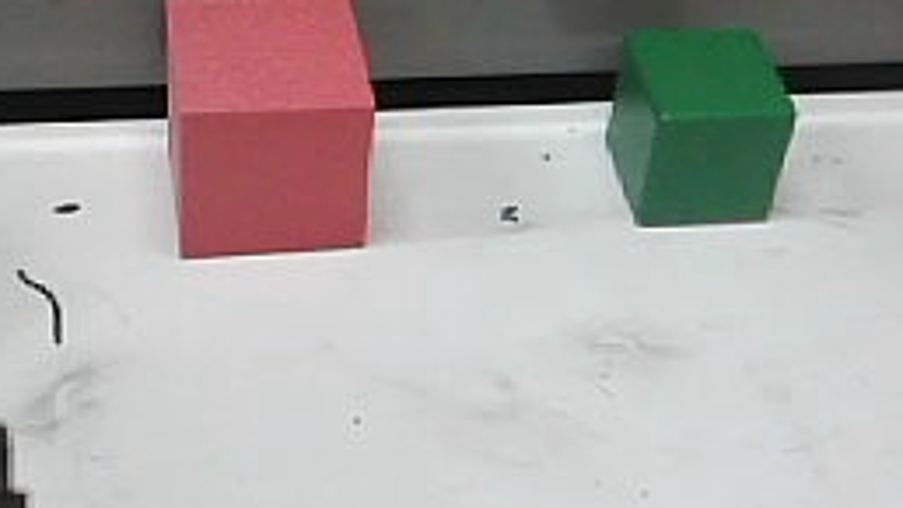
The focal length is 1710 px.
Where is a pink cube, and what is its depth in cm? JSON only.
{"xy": [271, 96], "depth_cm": 52.2}
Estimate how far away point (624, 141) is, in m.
0.60
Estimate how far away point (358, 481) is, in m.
0.49
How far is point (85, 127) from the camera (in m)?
0.59
